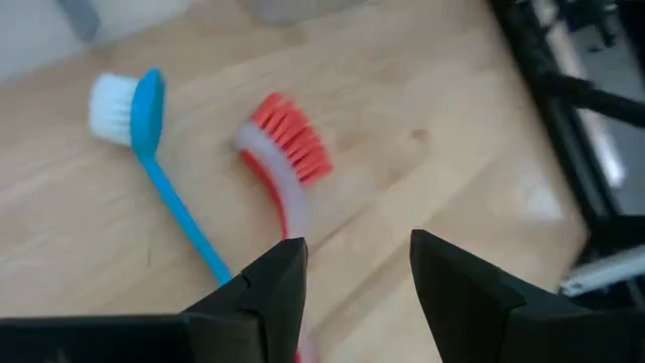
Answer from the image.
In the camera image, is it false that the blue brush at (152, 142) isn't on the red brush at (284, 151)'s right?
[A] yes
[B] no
B
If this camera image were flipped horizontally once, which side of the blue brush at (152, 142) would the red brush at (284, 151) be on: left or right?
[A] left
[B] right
A
